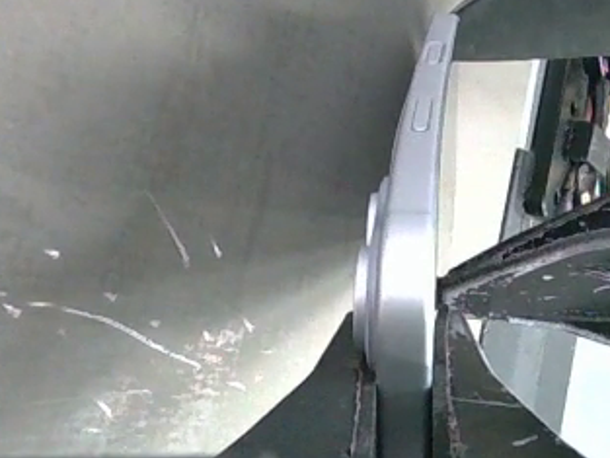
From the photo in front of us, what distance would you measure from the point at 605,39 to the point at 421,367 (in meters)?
0.154

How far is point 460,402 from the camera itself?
3.69 inches

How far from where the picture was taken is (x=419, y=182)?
4.55 inches

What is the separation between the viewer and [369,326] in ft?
0.350

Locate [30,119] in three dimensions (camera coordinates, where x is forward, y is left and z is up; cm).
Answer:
(13.0, 4.4, 1.8)

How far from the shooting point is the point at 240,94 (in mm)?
169

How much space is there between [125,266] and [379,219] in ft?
0.193

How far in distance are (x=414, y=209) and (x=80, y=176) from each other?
6.3 centimetres

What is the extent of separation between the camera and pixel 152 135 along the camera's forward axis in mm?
151

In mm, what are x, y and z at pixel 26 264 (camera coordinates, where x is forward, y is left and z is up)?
(133, 46, -6)

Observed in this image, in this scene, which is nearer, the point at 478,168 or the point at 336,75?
the point at 336,75

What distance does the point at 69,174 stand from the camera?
13.7 cm

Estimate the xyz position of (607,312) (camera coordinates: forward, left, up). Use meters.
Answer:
(0.165, -0.068, -0.019)

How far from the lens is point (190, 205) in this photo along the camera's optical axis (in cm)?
16.1

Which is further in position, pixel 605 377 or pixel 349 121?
pixel 605 377

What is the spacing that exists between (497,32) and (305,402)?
15.6 centimetres

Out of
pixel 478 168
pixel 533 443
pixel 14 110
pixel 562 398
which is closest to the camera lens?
pixel 533 443

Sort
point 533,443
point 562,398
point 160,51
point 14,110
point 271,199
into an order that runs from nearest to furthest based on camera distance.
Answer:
point 533,443 → point 14,110 → point 160,51 → point 271,199 → point 562,398

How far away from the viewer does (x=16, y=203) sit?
0.427 ft

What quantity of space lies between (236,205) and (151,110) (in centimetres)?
3.2

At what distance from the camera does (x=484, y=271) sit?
0.161 meters

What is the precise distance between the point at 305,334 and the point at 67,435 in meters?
0.071

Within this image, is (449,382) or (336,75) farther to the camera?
(336,75)
